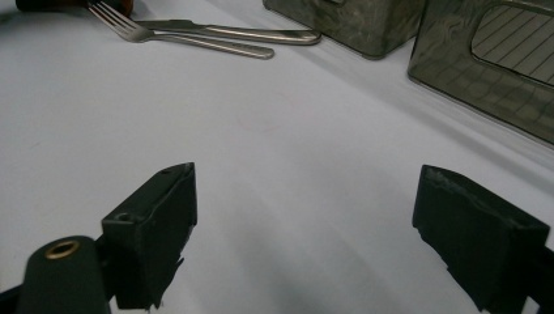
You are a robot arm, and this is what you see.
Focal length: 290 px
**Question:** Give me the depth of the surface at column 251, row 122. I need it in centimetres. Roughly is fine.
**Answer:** It's roughly 19 centimetres from the lens.

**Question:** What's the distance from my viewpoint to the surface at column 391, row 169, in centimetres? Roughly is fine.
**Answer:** Depth: 15 centimetres.

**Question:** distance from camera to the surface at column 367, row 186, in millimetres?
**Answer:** 148 millimetres, roughly.

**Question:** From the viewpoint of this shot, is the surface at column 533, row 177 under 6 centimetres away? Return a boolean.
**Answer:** False

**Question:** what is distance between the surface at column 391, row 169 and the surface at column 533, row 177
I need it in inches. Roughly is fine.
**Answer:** Approximately 3 inches.

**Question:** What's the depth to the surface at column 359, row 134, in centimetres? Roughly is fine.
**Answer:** About 17 centimetres from the camera.

